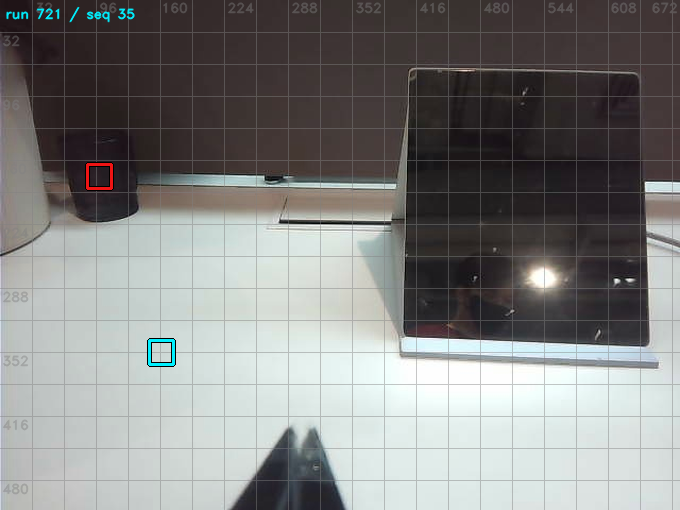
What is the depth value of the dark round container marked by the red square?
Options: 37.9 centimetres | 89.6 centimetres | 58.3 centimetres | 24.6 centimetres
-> 58.3 centimetres
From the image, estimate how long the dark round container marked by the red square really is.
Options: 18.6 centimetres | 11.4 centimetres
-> 11.4 centimetres
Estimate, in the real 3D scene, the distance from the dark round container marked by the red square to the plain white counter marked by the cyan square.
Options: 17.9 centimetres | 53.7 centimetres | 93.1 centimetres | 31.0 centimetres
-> 31.0 centimetres
